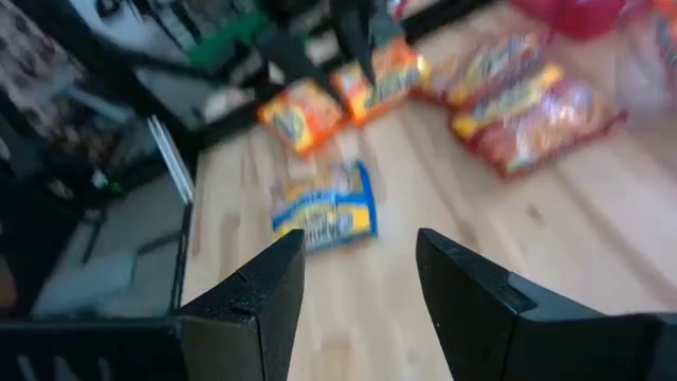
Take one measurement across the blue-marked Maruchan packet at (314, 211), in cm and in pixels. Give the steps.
Physical span: about 13.2 cm
Edges: (272, 224), (373, 195)
Span in the image = sqrt((373 - 272)^2 + (224 - 195)^2) = 105 px
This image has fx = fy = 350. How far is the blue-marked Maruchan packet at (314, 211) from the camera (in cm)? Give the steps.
Depth = focal length * physical span / span in the image = 350 * 13.2 / 105 = 44.0 cm
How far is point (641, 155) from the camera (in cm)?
32.5
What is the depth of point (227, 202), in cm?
55.0
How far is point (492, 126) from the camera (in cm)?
37.9
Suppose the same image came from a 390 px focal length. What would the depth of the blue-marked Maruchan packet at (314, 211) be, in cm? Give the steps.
Depth = focal length * physical span / span in the image = 390 * 13.2 / 105 = 49.0 cm
